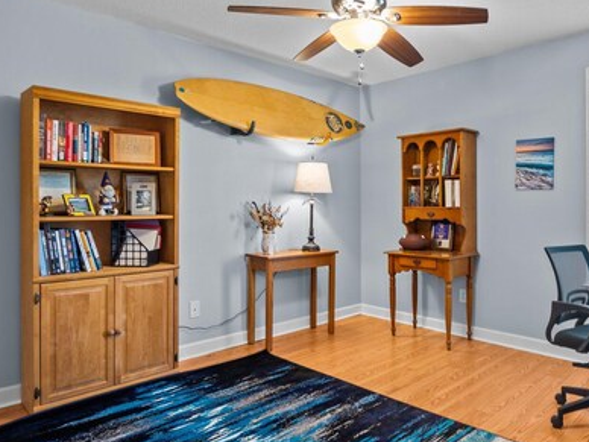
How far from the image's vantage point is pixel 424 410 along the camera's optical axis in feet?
8.76

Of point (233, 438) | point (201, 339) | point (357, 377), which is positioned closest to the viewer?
point (233, 438)

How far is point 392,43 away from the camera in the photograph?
262 cm

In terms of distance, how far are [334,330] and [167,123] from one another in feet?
7.68

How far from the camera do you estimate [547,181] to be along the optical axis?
344 centimetres

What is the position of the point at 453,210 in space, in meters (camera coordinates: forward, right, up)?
(3.89, 1.37, 0.09)

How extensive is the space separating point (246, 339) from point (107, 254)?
1.36 m

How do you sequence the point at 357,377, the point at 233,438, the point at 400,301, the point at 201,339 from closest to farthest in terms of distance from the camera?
the point at 233,438 → the point at 357,377 → the point at 201,339 → the point at 400,301

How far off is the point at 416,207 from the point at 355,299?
138cm

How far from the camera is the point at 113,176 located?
3.51 meters

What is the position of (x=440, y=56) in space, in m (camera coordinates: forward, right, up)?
(3.92, 1.28, 1.43)

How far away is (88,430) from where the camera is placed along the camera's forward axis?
8.87ft

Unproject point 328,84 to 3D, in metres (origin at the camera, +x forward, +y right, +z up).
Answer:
(4.74, 0.36, 1.38)

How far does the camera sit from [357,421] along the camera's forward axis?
8.53 feet

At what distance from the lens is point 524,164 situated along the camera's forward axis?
141 inches

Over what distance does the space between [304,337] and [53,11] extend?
3058 mm

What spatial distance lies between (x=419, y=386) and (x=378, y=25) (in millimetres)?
2236

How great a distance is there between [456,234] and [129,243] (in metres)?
2.56

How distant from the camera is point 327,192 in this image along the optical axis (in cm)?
433

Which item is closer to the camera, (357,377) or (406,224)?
(357,377)

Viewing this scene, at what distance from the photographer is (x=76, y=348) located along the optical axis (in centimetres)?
310

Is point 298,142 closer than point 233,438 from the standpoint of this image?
No

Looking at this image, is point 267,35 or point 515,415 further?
point 267,35
